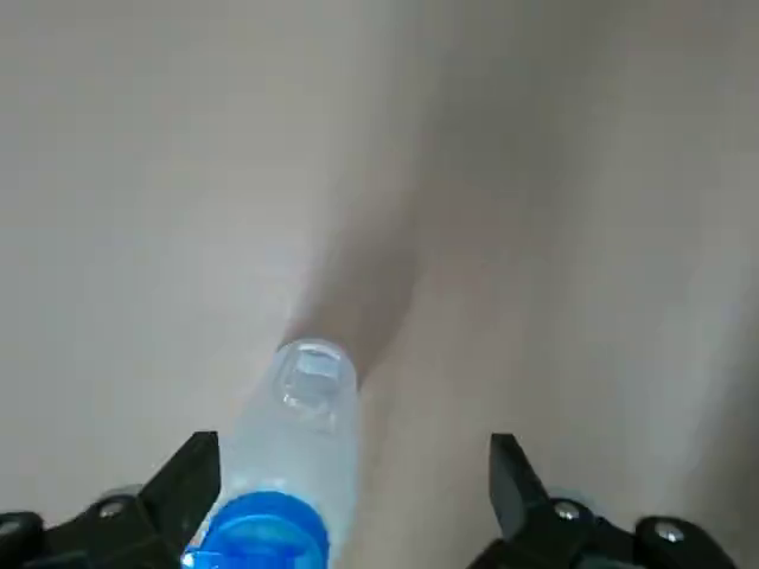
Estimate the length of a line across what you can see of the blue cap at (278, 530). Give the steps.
True span ≈ 5.6 cm
Edges: (209, 530), (325, 530)
Span in pixels = 325 − 209 = 116 px
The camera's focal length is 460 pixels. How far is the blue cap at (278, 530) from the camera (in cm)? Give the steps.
Depth = focal length × true span / span in pixels = 460 × 5.6 / 116 = 22.2 cm
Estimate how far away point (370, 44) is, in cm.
40.4
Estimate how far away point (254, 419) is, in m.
0.316
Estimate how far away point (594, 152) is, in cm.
43.1
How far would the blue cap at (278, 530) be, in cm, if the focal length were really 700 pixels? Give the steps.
Depth = focal length × true span / span in pixels = 700 × 5.6 / 116 = 33.8 cm
